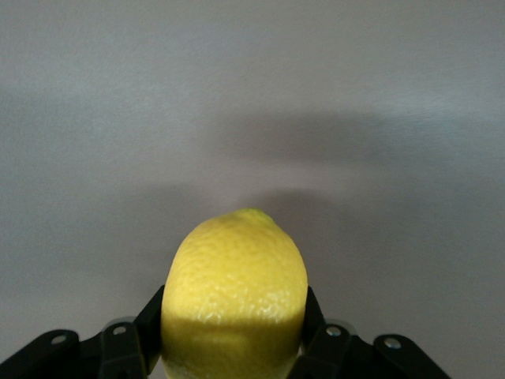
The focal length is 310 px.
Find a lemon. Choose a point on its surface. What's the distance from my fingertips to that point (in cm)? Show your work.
Where the fingertips would meet: pixel (235, 308), depth ≈ 16.4 cm
Lemon: pixel (235, 292), depth ≈ 10.7 cm
Forward = object depth − fingertip depth = 10.7 − 16.4 = -5.7 cm
Right of the fingertips ≈ 0.4 cm
Down from the fingertips ≈ -2.7 cm
Distance = √(forward² + right² + down²) = √((-5.7)² + 0.4² + (-2.7)²) = 6.3 cm
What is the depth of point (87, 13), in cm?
18.4
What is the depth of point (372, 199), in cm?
21.4
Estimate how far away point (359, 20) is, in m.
0.187
